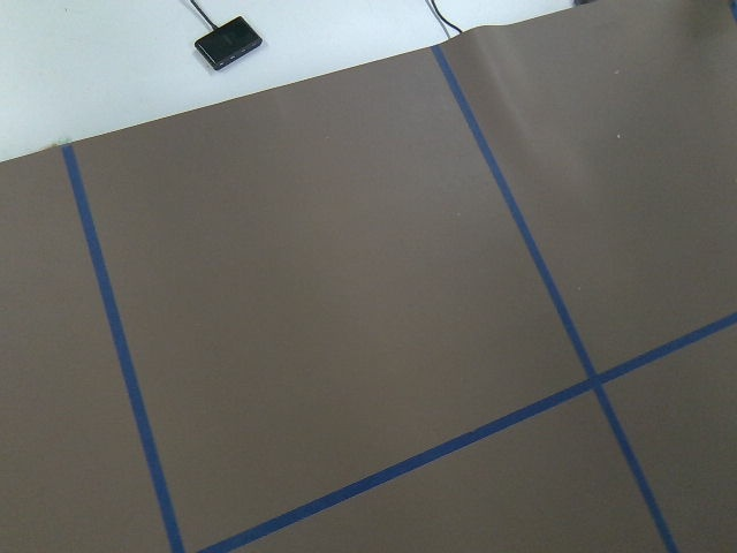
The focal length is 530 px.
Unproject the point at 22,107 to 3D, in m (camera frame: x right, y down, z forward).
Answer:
(-0.390, -0.193, 0.600)

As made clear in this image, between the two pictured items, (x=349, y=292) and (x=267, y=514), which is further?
(x=349, y=292)

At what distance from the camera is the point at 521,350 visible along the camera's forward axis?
1.711ft

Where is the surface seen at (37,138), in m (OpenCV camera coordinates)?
(-0.367, -0.155, 0.591)

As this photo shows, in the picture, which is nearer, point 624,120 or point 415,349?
point 415,349

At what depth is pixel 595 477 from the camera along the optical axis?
0.497 m

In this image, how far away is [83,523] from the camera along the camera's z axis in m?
0.436

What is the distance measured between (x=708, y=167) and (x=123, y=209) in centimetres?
63.2

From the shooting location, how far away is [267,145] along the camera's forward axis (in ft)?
1.797

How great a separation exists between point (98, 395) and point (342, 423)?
0.214 metres

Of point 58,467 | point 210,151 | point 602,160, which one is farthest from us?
point 602,160

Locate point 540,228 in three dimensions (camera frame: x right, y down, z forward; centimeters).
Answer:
(18.0, -5.2, 56.0)

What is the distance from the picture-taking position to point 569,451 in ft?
1.643

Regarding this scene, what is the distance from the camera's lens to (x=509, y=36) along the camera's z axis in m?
0.623

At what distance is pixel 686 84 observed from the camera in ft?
2.084

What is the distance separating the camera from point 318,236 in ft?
1.732

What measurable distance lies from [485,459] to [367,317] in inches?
6.64

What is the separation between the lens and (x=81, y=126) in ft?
1.975

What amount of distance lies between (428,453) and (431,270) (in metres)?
0.174

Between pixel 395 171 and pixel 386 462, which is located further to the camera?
pixel 395 171

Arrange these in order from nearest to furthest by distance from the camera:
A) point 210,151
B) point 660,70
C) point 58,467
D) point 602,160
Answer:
1. point 58,467
2. point 210,151
3. point 602,160
4. point 660,70

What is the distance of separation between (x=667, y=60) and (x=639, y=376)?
38.8 cm

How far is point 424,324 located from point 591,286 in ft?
0.596
